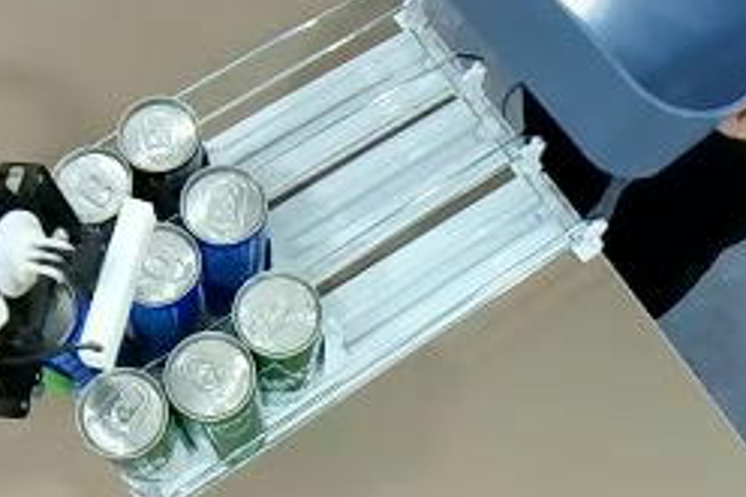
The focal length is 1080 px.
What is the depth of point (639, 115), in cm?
51.2
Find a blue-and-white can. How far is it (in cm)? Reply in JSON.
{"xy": [221, 209], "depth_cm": 62.5}
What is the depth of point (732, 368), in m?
1.79
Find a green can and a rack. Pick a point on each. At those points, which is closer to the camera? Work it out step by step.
Green can: pixel (209, 368), depth ~ 59.4 cm
Rack: pixel (416, 209), depth ~ 78.9 cm
Comparison: 59.4 < 78.9
Answer: green can
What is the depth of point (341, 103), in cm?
80.7
